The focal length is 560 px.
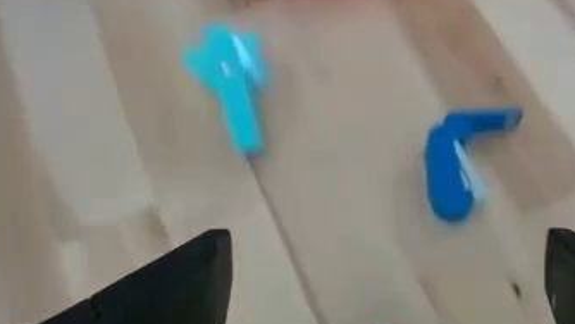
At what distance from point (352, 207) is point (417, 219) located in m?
0.028

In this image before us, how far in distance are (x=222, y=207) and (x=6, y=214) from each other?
0.095 metres

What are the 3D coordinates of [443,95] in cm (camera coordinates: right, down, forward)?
(7.2, -3.1, 25.1)

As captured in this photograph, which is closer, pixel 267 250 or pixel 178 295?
pixel 178 295

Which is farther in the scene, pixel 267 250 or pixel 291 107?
pixel 291 107

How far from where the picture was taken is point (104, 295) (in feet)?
0.257

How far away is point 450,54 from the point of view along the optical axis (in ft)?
0.852

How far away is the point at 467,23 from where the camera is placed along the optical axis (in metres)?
0.266

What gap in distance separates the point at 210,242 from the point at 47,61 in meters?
0.220

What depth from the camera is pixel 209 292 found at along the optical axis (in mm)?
94

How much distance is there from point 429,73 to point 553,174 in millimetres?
72

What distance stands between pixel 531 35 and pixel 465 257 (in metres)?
0.116

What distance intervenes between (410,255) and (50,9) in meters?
0.219

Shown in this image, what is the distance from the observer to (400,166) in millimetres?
241

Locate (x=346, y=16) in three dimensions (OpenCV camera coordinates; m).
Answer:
(0.030, -0.072, 0.275)

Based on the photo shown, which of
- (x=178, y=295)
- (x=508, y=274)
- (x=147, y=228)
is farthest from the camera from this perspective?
(x=147, y=228)

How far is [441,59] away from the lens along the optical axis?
0.850ft

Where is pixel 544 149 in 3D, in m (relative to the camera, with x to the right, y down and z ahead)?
(0.114, -0.006, 0.236)

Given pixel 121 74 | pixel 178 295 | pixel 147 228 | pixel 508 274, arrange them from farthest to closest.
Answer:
pixel 121 74, pixel 147 228, pixel 508 274, pixel 178 295

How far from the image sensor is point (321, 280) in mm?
225

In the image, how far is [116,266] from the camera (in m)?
0.238

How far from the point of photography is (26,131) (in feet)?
0.881

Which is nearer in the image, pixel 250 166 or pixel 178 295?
pixel 178 295
